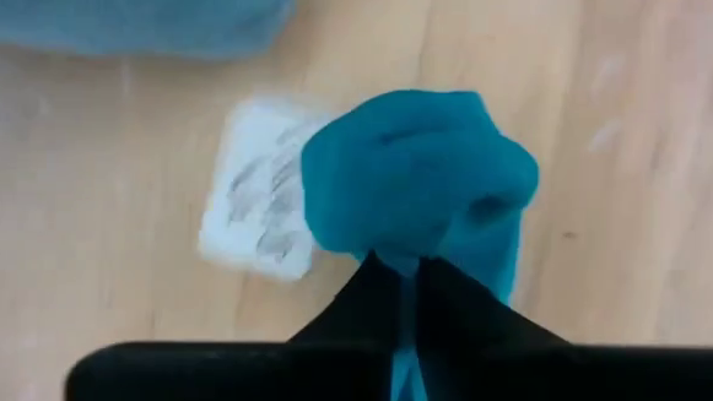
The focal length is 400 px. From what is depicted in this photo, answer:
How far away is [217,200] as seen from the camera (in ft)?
0.417

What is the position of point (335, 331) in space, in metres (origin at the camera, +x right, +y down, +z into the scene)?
(-0.003, 0.021, 0.062)

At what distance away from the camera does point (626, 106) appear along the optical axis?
131 mm

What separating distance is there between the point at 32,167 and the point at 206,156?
0.188ft

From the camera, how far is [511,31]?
12.8cm

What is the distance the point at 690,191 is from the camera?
0.133m

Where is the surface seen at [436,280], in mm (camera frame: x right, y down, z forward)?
(16, 16, 81)

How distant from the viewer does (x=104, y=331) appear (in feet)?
0.432

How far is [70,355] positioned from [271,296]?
0.234 feet

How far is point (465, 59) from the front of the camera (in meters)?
0.129

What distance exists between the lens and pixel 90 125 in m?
0.127

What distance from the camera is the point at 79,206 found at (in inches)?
5.07

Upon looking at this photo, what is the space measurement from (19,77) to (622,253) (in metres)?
0.207

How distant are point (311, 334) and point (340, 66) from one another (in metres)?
0.092

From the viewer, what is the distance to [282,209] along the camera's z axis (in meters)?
0.126

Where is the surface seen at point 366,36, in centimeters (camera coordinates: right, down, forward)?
(0.3, -5.3, 12.7)

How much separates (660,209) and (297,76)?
0.423 feet
